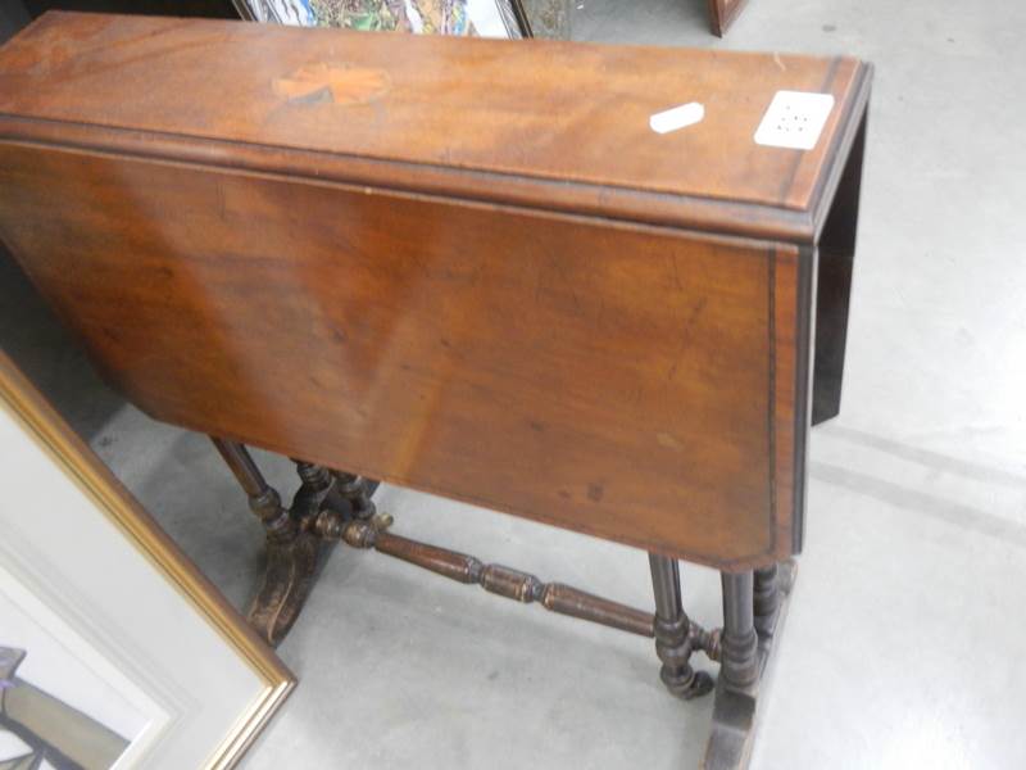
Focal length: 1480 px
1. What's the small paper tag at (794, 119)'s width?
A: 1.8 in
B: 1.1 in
A
